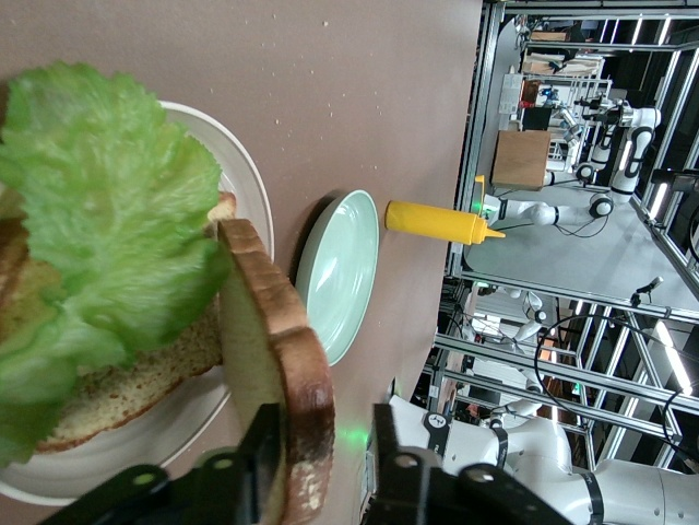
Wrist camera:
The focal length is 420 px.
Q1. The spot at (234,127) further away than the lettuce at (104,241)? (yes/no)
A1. Yes.

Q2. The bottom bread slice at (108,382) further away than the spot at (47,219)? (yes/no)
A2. Yes.

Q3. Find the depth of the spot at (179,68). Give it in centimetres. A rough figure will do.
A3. The spot at (179,68) appears at a camera distance of 24 cm.

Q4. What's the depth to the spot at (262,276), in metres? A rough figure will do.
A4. In this image, the depth of the spot at (262,276) is roughly 0.19 m.

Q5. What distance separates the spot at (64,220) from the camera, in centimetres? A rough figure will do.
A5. The camera sees the spot at (64,220) at a depth of 16 cm.

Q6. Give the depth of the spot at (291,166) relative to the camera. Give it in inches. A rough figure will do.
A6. The camera is separated from the spot at (291,166) by 15 in.

